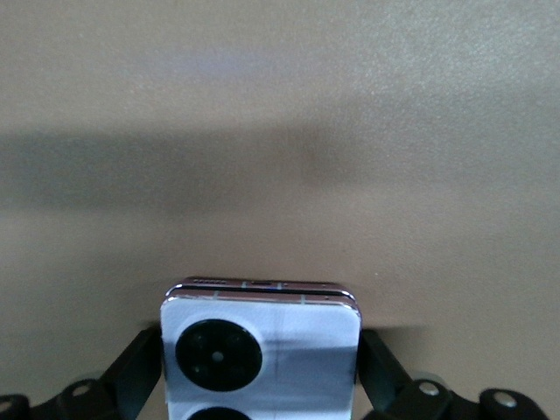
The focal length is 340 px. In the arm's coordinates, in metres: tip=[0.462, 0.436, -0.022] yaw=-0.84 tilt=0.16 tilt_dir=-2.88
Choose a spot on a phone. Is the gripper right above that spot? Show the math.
Phone: pixel (257, 349)
Spot straight below the gripper: (259, 334)
Error right in the image: about 0.005 m
Error up in the image: about 0.022 m (as if seen from straight overhead; perspective puts the point's pixel below the landing spot)
Image right, in the arm's axes = (cos(yaw), sin(yaw)) = (cos(-0.84), sin(-0.84)) = (0.667, -0.745)
Image up, in the arm's axes = (-sin(yaw), cos(yaw)) = (0.745, 0.667)
Move = error right * image right + error up * image up = 0.005 * (0.667, -0.745) + 0.022 * (0.745, 0.667) = (0.020, 0.011) m
New position = tip + move = (0.462, 0.436) + (0.020, 0.011) = (0.482, 0.447) m
Distance to move = sqrt(0.020^2 + 0.011^2) = 0.023 m
Lined up (within 0.02 m)? 0.023 >= 0.02, so no
